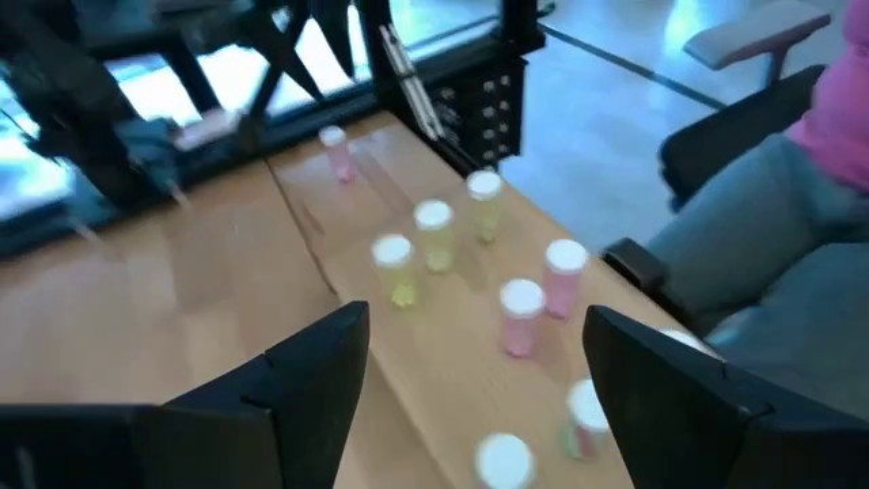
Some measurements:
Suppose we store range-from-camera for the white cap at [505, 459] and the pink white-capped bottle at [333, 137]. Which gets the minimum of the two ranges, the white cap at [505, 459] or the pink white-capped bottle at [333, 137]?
The white cap
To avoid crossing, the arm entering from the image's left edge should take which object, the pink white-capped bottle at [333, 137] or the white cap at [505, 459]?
The pink white-capped bottle
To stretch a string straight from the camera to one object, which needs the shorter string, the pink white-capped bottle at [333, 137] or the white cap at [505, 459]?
The white cap
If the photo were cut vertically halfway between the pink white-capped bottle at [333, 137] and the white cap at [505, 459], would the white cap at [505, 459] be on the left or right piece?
Right
